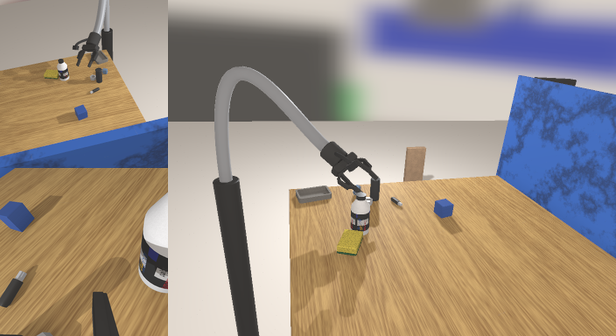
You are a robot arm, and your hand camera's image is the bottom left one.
### Which has the lower depth value, the plug at (12, 290) or the block at (15, 216)? Answer in a sentence.
Of the plug at (12, 290) and the block at (15, 216), the one in front from the camera's view is the plug.

### Which has the lower depth value, the point at (102, 203) or the point at (30, 327)? Answer in a sentence.
Of the point at (102, 203) and the point at (30, 327), the one in front from the camera's view is the point at (30, 327).

### Which has the lower depth value, the point at (37, 322) or the point at (140, 219)? Answer in a sentence.
Of the point at (37, 322) and the point at (140, 219), the one in front from the camera's view is the point at (37, 322).

### Which has the lower depth value, the point at (89, 295) or the point at (5, 272)? Answer in a sentence.
Of the point at (89, 295) and the point at (5, 272), the one in front from the camera's view is the point at (89, 295).

### What's the z-distance of the point at (8, 280) from the camera (inches)? Answer in a sentence.
From where the picture was taken, the point at (8, 280) is about 9 inches away.

